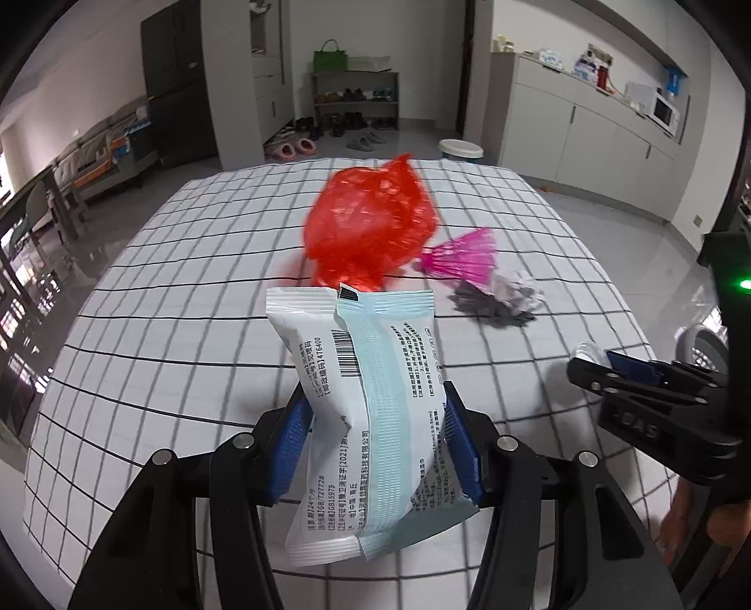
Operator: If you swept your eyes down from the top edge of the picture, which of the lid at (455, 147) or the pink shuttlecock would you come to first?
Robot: the lid
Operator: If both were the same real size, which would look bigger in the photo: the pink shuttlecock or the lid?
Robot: the pink shuttlecock
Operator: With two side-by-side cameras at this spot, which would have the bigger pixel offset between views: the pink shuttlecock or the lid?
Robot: the pink shuttlecock
